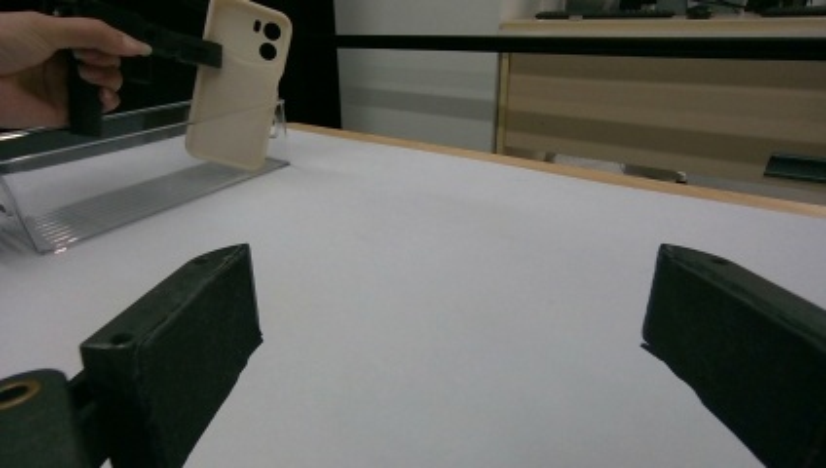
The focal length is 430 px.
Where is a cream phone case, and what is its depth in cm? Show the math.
Position in the image: (236, 88)
Endpoints: (198, 75), (276, 91)
Span in the image = √((276 - 198)² + (91 - 75)²) = 80 px
True span ≈ 7.7 cm
Depth = focal length × true span / span in the image = 430 × 7.7 / 80 = 41.4 cm
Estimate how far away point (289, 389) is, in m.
0.200
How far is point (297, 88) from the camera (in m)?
1.555
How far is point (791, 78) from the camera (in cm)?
106.8
